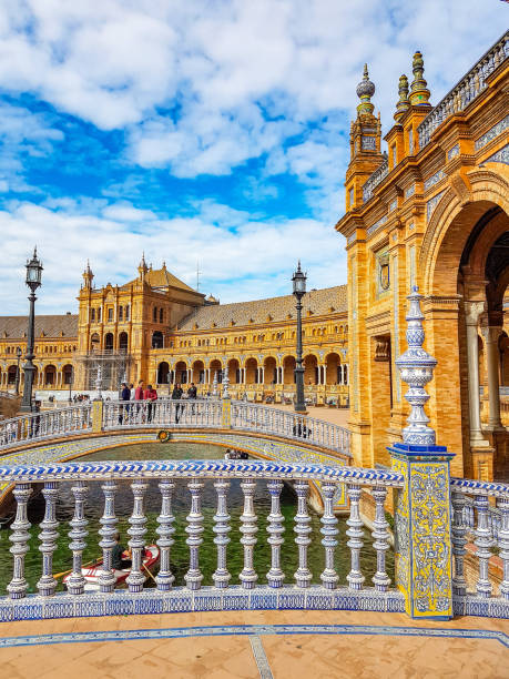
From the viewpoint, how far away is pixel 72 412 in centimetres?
1540

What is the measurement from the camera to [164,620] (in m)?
3.22

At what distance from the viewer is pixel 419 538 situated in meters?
3.40

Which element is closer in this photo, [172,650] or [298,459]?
[172,650]

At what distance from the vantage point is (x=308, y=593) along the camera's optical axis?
3.44 metres

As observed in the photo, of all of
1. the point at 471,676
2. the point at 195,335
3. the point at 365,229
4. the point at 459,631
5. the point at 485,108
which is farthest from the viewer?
the point at 195,335

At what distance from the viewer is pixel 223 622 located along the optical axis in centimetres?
320

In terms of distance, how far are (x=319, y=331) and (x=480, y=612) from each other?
141ft

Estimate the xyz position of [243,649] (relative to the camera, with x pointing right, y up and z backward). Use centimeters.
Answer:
(-7, -199, -290)

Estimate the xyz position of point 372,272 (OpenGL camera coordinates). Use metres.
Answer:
(3.40, 1.94, -13.05)

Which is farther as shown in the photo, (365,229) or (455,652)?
(365,229)

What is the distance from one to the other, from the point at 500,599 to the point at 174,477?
2669 millimetres

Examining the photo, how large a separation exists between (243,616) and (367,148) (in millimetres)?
13527

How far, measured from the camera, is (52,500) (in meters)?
3.34

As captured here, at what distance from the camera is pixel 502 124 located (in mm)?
7273

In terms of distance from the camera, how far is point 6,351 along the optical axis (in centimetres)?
7062

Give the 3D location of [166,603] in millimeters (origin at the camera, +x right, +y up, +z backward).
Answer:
(-650, -1955, -3348)

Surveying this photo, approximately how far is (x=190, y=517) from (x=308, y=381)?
44238mm

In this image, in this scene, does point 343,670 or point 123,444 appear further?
point 123,444

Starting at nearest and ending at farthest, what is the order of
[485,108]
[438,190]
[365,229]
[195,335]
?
1. [485,108]
2. [438,190]
3. [365,229]
4. [195,335]

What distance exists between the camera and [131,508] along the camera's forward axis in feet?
51.1

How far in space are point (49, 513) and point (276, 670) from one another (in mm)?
1892

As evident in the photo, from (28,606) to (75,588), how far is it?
12.9 inches
